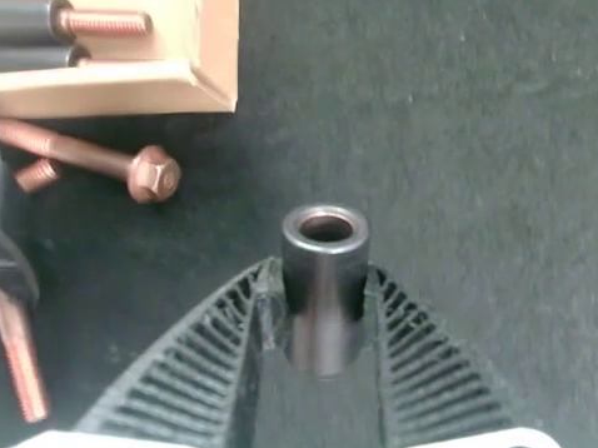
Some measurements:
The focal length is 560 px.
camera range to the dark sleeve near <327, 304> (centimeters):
13
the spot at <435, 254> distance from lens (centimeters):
19
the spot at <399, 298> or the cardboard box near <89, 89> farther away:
cardboard box near <89, 89>
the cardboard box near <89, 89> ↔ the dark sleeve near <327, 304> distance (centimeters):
11
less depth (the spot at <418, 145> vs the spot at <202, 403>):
spot at <202, 403>
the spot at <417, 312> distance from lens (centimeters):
11
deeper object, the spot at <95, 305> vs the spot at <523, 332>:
spot at <95, 305>
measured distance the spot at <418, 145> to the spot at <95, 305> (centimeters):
13
